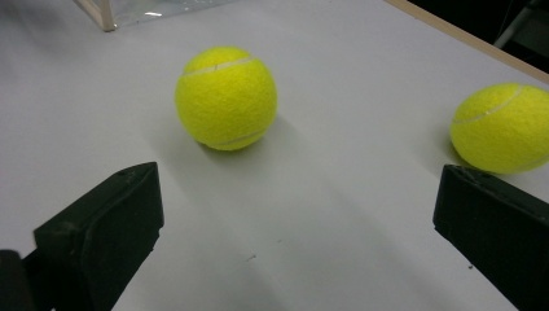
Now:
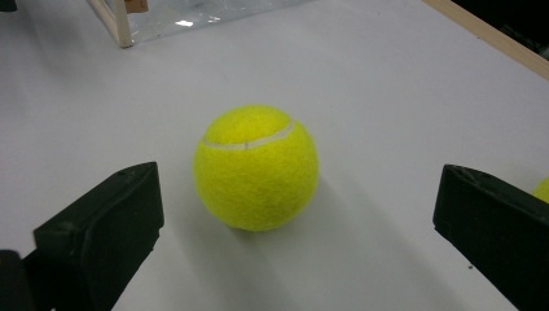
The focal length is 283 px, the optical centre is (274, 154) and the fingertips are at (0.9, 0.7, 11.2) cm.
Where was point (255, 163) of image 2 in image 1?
[223, 79]
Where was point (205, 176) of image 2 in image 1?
[184, 97]
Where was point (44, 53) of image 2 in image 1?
[33, 37]
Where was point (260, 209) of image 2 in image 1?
[230, 117]
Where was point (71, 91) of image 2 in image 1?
[62, 65]
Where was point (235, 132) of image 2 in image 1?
[206, 60]
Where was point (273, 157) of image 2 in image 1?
[237, 74]
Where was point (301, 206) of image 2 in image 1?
[264, 120]
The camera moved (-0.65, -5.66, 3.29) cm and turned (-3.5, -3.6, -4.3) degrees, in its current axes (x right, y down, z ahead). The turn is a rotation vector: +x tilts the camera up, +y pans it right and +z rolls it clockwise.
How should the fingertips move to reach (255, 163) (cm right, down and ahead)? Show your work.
Same point in image 1: (223, 79)
Lens distortion: small
With the camera's turn undone = (223, 79) rotated by (3.5, 3.6, 4.3) degrees = (247, 58)
Disparity in y = 58 - 163 = -105 px
Pixels from centre = 58 - 154 = -96 px
Depth = (focal length * move down - pixels from centre * move ahead) / disparity = (283 * (-5.66) - (-96) * 3.29) / (-105) = (-1601.78 - (-315.84)) / (-105) = -1285.94 / (-105) = 12.2 cm
Right of the camera = (x - centre x) * depth / focal length = (255 - 274) * 12.2 / 283 = -0.8 cm
Down from the camera = (y - centre y) * depth / focal length = (163 - 154) * 12.2 / 283 = 0.4 cm
From the fingertips = (right, down, depth) - fingertips = (-0.8, 0.4, 12.2) - (0.9, 0.7, 11.2) = (-1.7, -0.3, 1.0) cm
Is that point where the fingertips would close? maybe
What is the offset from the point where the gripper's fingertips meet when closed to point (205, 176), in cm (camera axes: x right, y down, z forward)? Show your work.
Same point in image 1: (184, 97)
Lens distortion: small
With the camera's turn undone = (184, 97) rotated by (3.5, 3.6, 4.3) degrees = (207, 74)
Disparity in y = 74 - 176 = -102 px
Pixels from centre = 74 - 154 = -80 px
Depth = (focal length * move down - pixels from centre * move ahead) / disparity = (283 * (-5.66) - (-80) * 3.29) / (-102) = (-1601.78 - (-263.2)) / (-102) = -1338.58 / (-102) = 13.1 cm
Right of the camera = (x - centre x) * depth / focal length = (205 - 274) * 13.1 / 283 = -3.2 cm
Down from the camera = (y - centre y) * depth / focal length = (176 - 154) * 13.1 / 283 = 1.0 cm
From the fingertips = (right, down, depth) - fingertips = (-3.2, 1.0, 13.1) - (0.9, 0.7, 11.2) = (-4.1, 0.3, 1.9) cm
Is that point where the fingertips would close? no
